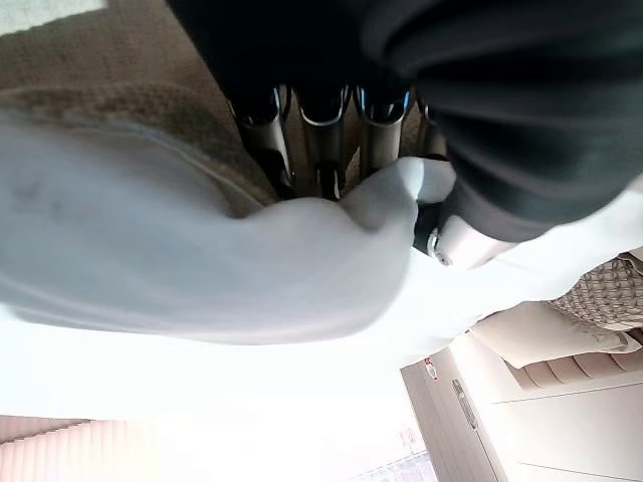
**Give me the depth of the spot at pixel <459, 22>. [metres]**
About 0.062 m from the camera.

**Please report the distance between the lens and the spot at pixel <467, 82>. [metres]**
The depth is 0.069 m.

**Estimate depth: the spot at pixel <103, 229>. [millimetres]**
It's roughly 101 mm from the lens.

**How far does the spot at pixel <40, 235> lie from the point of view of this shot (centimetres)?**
Somewhere near 9.7 cm.

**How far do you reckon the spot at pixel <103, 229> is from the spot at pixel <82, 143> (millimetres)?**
27 mm

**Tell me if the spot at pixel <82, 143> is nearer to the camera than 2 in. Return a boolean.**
false

